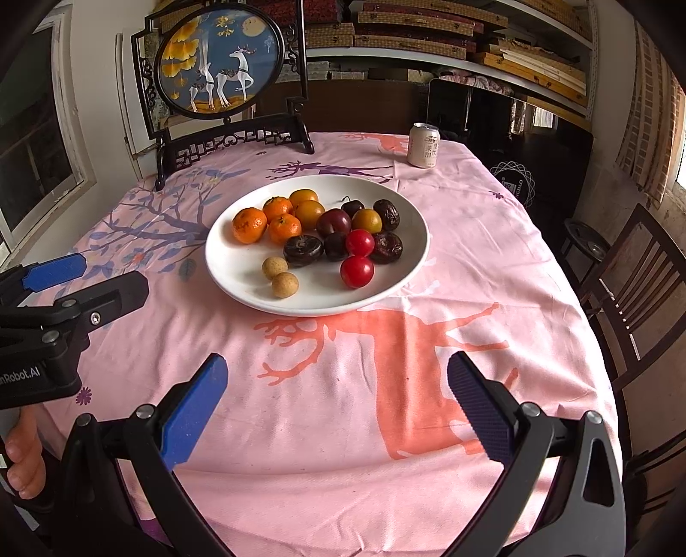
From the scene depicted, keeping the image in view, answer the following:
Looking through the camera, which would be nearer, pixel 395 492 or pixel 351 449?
pixel 395 492

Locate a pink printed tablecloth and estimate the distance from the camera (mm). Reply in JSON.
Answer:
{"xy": [343, 429], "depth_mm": 171}

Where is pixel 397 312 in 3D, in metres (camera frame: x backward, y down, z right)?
(-0.242, 0.030, 0.054)

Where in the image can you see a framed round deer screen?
(219, 64)

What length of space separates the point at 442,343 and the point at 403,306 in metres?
0.053

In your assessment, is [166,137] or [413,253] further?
[166,137]

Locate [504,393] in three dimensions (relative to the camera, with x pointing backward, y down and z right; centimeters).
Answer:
(-7.3, 4.0, 5.8)

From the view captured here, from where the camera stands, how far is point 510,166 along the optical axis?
98.0 centimetres

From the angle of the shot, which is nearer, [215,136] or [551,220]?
[215,136]

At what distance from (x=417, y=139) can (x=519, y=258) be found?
1.041 feet

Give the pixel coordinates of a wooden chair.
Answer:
[635,274]

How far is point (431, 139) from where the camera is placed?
1.474 feet

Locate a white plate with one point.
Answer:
(386,283)

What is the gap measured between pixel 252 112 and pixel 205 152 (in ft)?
2.457

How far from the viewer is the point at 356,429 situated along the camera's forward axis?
0.556ft

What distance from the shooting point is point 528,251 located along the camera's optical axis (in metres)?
0.293

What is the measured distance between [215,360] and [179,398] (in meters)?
0.030

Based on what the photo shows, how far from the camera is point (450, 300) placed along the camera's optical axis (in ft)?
0.814

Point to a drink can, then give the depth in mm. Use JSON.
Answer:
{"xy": [423, 145], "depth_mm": 459}

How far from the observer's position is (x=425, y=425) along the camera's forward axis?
0.168 m

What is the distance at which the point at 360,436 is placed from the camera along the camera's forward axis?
0.166m

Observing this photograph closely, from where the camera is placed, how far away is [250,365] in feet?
0.678
